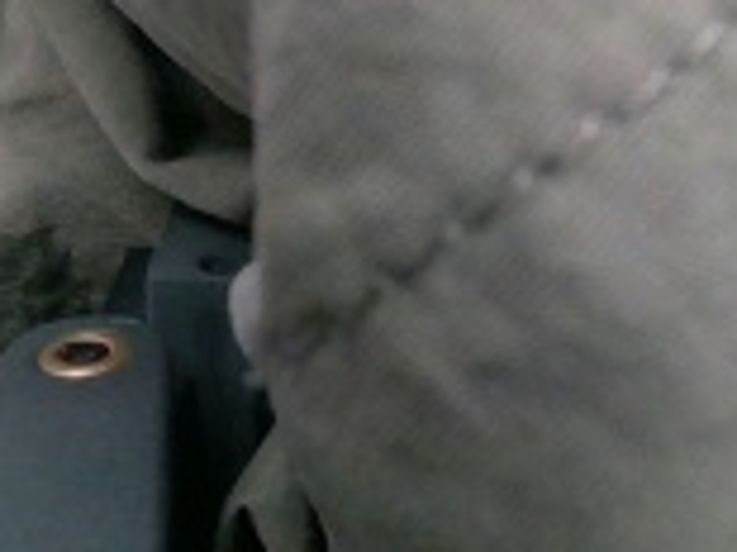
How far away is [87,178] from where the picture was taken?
106 millimetres

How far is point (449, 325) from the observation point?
61 mm

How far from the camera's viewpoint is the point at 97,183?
0.349 feet

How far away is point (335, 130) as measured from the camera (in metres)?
0.061

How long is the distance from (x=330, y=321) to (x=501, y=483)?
0.045 feet

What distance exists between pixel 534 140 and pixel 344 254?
0.044 ft

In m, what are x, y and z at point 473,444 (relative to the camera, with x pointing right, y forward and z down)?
(0.006, 0.062, 0.010)

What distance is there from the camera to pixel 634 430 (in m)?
0.059

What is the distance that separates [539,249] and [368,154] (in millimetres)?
11

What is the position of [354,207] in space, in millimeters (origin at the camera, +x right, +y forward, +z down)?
(-1, 61, -4)

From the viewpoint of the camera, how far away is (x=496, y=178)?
2.28 inches

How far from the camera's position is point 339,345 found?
0.063 metres

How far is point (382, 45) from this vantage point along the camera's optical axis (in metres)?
0.059

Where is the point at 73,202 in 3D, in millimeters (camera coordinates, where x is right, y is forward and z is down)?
(-31, 107, -8)

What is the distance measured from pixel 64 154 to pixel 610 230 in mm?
67

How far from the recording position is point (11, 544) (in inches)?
2.67

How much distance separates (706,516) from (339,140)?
3.0 centimetres
